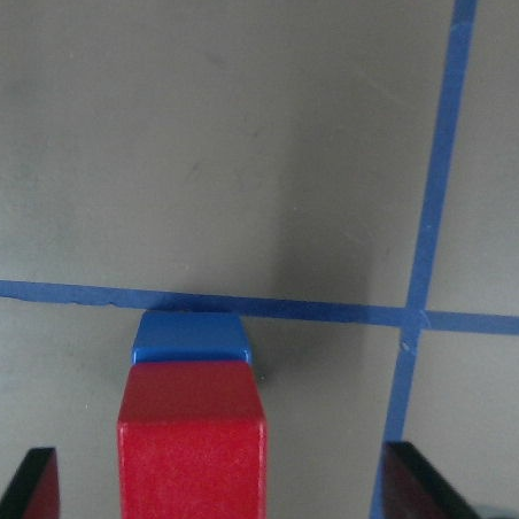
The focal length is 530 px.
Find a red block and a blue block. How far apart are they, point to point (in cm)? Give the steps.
Red block: at (191, 418), depth ≈ 17.5 cm
Blue block: at (170, 335), depth ≈ 23.0 cm
Difference in the image plane ≈ 2.1 cm
Depth difference = 23.0 − 17.5 = 5.5 cm
Distance = √(difference in the image plane² + depth difference²) = √(2.1² + 5.5²) = 5.9 cm
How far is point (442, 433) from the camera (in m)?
0.28
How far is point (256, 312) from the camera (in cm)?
26.3
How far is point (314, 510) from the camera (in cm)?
28.6
